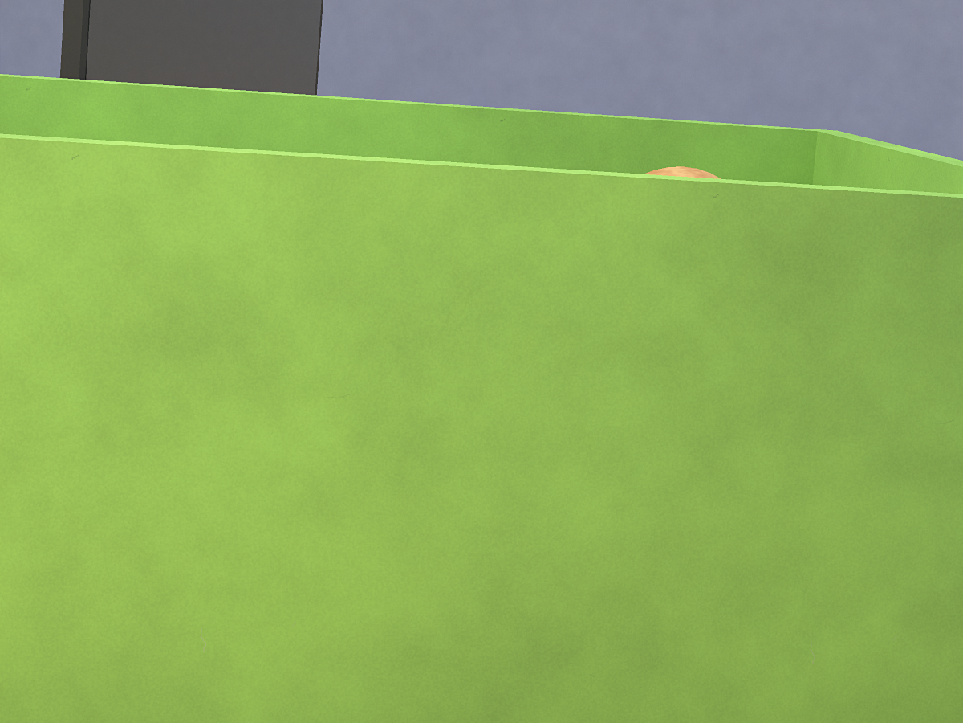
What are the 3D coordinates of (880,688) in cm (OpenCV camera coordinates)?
(12.3, 10.0, 81.1)

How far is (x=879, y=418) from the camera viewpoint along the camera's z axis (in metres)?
0.796

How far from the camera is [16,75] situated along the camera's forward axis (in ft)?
3.327

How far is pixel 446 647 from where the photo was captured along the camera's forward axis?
2.555ft

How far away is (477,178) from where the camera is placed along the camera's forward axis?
0.757 metres

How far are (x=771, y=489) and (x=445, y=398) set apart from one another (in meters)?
0.105

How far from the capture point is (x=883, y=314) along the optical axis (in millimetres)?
791

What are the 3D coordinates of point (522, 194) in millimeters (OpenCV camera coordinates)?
(12, -48, 761)

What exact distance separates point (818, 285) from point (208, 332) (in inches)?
7.19

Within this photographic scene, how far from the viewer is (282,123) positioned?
1.031 meters

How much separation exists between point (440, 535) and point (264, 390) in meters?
0.069

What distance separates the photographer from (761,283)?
0.781 m

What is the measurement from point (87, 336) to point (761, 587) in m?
0.217

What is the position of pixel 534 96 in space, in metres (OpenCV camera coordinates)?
(0.094, -0.471, 4.685)

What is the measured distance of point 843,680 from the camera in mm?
808

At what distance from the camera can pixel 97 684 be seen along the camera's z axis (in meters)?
0.758

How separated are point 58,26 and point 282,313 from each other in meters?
4.324

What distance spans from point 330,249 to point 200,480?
0.076 metres
